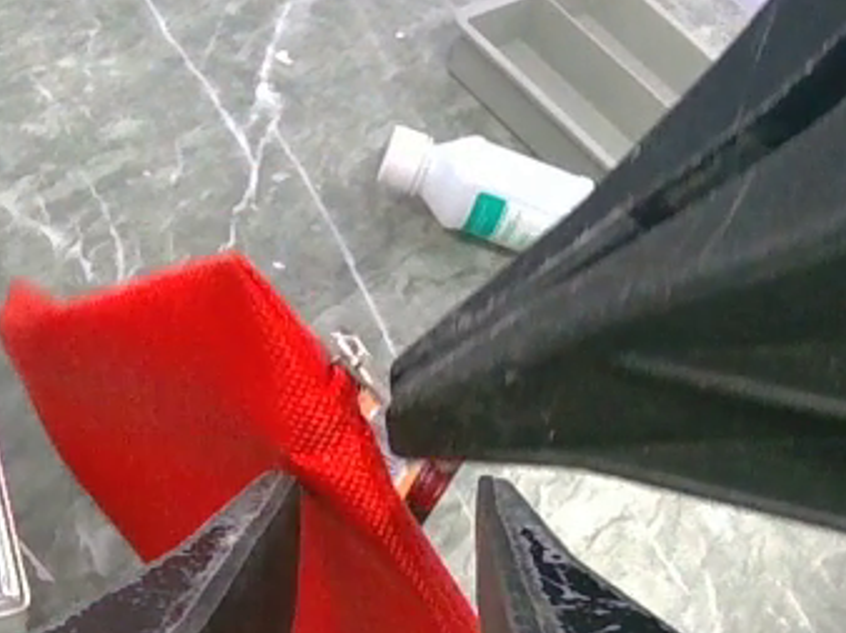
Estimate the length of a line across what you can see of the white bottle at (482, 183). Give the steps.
Actual size ≈ 4.3 cm
Endpoints: (464, 231), (498, 145)
Size in the image = √((498 - 464)² + (231 - 145)²) = 92 px
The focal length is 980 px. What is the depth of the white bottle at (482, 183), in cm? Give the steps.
Distance from the camera = focal length · actual size / size in the image = 980 · 4.3 / 92 = 45.8 cm
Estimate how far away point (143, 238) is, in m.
0.43
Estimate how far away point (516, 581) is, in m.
0.11
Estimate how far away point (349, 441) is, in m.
0.14
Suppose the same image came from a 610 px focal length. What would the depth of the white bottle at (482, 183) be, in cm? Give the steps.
Distance from the camera = focal length · actual size / size in the image = 610 · 4.3 / 92 = 28.5 cm
